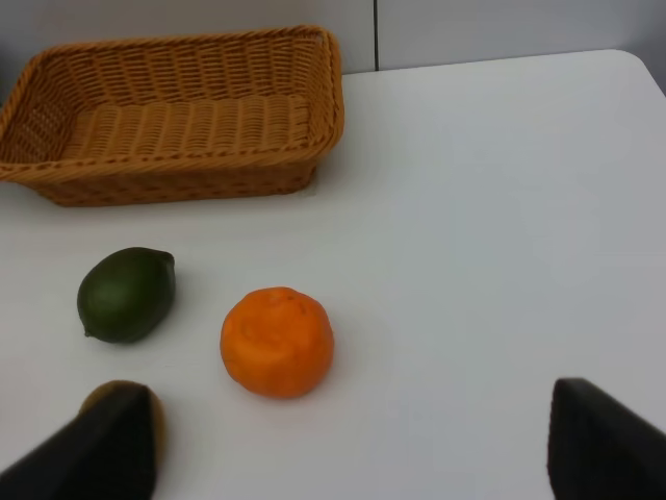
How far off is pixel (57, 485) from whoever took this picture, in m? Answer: Maybe 0.083 m.
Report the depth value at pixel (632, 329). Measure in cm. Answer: Close to 44.3 cm.
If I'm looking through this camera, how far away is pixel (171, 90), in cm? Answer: Roughly 67.1 cm.
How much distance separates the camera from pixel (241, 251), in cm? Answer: The camera is 51.8 cm from pixel (241, 251).
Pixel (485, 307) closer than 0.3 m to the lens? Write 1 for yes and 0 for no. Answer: 0
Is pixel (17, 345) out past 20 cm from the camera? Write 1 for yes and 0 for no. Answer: 1
